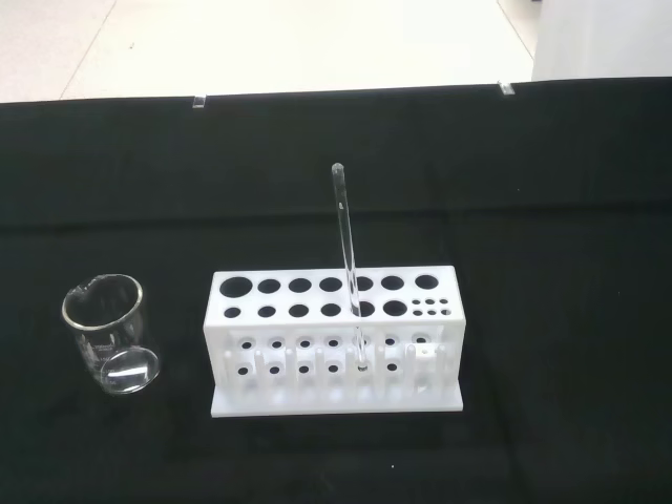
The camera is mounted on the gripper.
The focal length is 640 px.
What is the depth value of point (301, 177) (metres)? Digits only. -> 0.873
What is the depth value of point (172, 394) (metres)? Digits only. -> 0.609
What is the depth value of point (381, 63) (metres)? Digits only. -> 2.391
